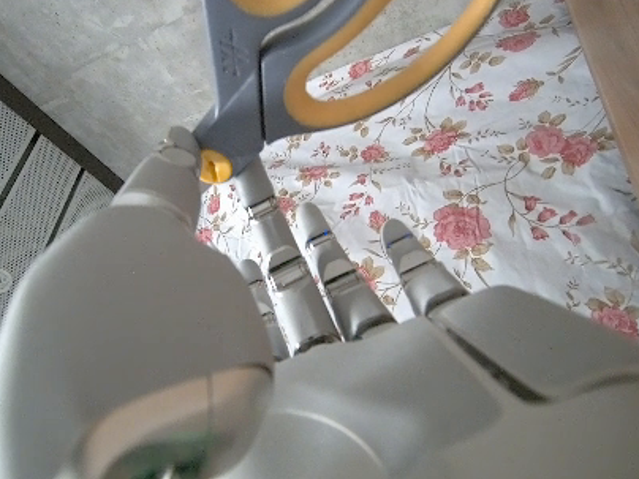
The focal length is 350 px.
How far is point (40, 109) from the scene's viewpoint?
122.5 centimetres

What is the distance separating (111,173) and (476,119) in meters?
1.473

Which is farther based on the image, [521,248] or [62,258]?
[521,248]

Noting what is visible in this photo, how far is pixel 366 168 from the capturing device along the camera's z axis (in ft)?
2.414

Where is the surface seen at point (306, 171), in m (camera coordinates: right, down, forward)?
(-0.036, -0.136, 0.786)

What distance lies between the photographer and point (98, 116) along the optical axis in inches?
49.15

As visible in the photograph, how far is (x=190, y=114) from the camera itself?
4.023 ft

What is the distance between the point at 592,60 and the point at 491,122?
0.471 ft

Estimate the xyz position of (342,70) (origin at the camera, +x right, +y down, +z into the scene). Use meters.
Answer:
(0.050, -0.400, 0.949)

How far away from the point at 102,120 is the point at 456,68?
1.213 meters

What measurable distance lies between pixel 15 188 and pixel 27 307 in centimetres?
147.5

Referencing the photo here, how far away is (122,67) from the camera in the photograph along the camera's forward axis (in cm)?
107.7

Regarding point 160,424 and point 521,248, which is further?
point 521,248

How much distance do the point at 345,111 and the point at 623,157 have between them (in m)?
0.565

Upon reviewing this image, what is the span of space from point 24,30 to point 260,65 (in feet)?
4.481

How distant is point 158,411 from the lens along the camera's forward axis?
0.131 ft

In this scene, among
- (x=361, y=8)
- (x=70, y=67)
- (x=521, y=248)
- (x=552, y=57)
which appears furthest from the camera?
(x=70, y=67)

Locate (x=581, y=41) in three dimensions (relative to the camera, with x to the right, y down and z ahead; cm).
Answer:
(40.1, -28.3, 63.9)

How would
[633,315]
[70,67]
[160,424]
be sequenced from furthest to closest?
[70,67] → [633,315] → [160,424]

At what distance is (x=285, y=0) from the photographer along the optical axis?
3.78 inches

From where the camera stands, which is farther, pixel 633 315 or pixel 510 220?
pixel 510 220

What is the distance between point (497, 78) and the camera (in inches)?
28.78

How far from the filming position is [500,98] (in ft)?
2.347
